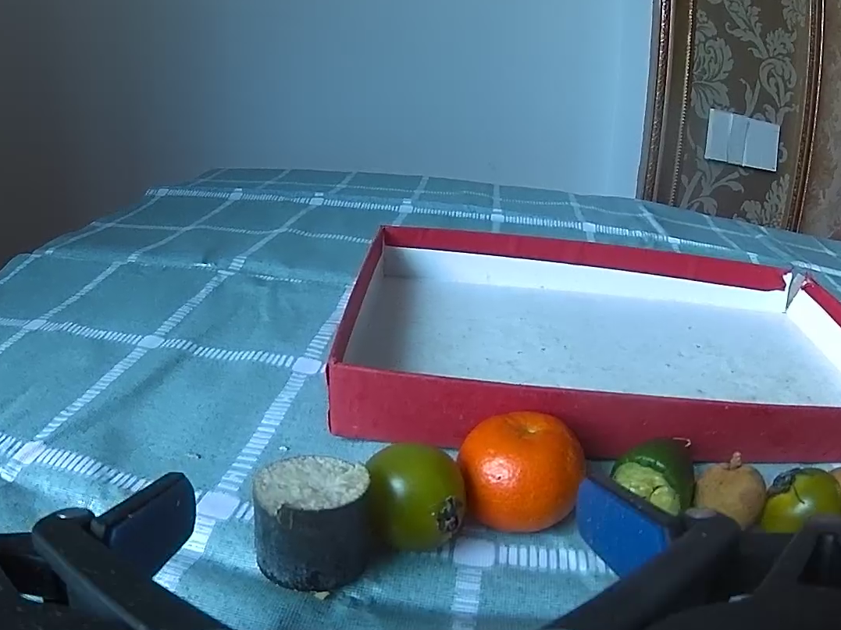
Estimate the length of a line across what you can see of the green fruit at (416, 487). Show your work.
Physical size ≈ 3.5 cm
Edges: (412, 443), (422, 551)
Apparent size = √((422 - 412)² + (551 - 443)²) = 108 px
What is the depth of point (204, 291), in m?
0.360
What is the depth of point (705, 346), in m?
0.314
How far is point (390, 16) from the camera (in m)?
0.796
